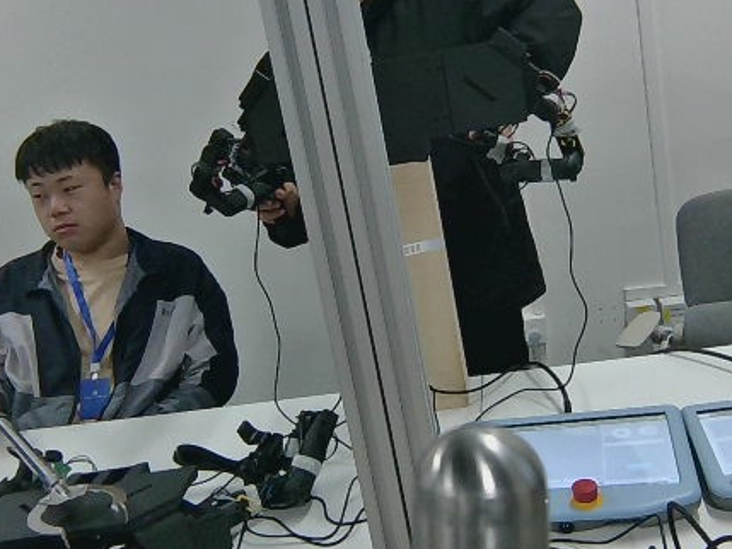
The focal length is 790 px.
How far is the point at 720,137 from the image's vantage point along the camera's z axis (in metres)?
2.376

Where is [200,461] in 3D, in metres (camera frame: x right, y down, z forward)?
(-0.232, 0.263, 1.141)

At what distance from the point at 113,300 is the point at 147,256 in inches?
4.86

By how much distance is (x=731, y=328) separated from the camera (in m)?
1.679

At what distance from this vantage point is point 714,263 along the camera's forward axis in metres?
1.746

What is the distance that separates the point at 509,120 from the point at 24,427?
1129 millimetres

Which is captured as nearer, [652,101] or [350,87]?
[350,87]

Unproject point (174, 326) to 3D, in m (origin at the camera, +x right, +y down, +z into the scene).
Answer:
(-0.409, 0.111, 1.732)

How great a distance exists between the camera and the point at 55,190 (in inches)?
63.37

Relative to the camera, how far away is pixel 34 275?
175.0cm

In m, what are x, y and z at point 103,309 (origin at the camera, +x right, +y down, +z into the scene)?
(-0.559, 0.073, 1.725)

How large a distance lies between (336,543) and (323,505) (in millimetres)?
92

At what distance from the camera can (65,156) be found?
1.601 metres

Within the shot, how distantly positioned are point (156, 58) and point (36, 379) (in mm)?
1273

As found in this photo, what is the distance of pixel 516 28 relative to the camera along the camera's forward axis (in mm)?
1505

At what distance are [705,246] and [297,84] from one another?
1.466 metres

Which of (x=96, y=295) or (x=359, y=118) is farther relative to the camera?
(x=96, y=295)

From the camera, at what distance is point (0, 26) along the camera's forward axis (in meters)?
2.570

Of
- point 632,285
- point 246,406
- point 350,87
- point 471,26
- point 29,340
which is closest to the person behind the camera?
point 350,87

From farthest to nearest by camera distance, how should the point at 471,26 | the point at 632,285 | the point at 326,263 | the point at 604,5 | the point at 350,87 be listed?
the point at 632,285 > the point at 604,5 > the point at 471,26 > the point at 326,263 > the point at 350,87

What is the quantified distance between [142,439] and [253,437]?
381mm

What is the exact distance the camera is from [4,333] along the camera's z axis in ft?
5.610

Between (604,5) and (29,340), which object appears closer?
(29,340)
